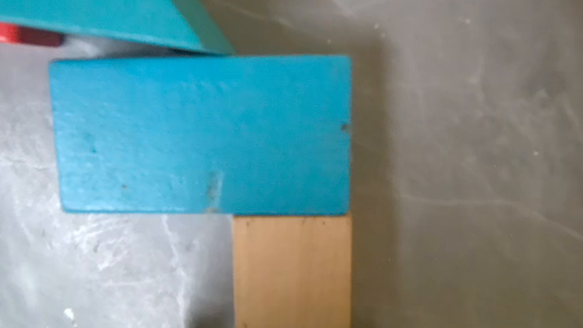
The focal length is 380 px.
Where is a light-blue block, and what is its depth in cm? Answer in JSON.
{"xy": [182, 135], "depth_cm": 7.3}
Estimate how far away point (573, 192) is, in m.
0.087
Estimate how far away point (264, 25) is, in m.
0.084
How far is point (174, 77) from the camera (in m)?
0.071
